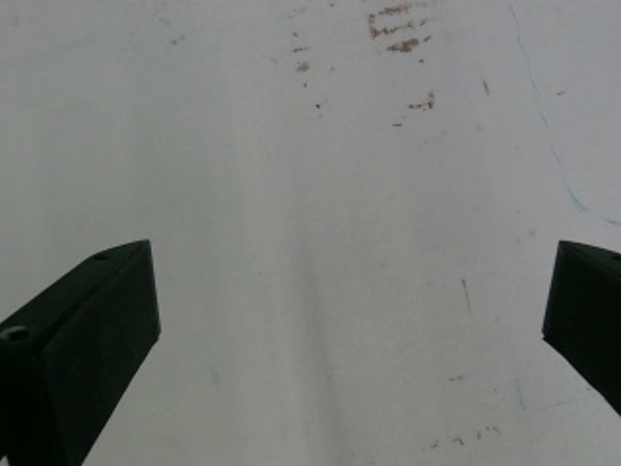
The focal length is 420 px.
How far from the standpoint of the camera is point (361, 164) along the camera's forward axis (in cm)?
21.0

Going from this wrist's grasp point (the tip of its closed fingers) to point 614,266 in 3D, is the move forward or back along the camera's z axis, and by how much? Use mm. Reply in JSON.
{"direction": "back", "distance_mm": 32}

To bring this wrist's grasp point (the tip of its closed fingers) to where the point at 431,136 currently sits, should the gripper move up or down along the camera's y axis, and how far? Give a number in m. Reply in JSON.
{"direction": "up", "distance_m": 0.055}

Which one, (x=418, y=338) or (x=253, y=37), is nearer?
(x=418, y=338)

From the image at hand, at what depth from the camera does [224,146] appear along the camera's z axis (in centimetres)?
21.1

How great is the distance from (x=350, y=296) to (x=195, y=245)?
79 mm

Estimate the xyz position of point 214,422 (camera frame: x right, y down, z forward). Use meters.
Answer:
(-0.044, 0.087, 0.193)

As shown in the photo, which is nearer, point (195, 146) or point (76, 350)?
point (76, 350)

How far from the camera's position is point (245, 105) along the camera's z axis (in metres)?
0.214

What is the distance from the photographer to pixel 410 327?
0.199 metres

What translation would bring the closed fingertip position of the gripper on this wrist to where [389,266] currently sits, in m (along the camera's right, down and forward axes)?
(0.029, 0.010, 0.091)

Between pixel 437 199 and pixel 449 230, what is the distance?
0.016m

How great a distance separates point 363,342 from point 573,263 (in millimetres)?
123

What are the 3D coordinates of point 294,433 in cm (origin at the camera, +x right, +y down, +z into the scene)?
(-0.8, 9.2, 19.3)

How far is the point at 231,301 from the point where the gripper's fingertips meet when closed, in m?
0.103

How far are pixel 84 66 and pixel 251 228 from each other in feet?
0.399

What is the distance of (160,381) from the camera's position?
195 millimetres

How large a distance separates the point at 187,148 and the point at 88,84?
6.3 cm

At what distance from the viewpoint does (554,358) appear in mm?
198

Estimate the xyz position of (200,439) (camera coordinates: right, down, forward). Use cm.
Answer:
(-5.0, 9.4, 19.2)

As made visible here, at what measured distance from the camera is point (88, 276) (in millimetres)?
78

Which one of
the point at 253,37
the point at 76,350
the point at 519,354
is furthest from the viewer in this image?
the point at 253,37

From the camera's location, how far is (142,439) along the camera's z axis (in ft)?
0.631

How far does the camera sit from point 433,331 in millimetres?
199

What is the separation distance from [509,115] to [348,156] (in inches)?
3.38

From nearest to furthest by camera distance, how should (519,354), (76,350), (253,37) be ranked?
(76,350) < (519,354) < (253,37)
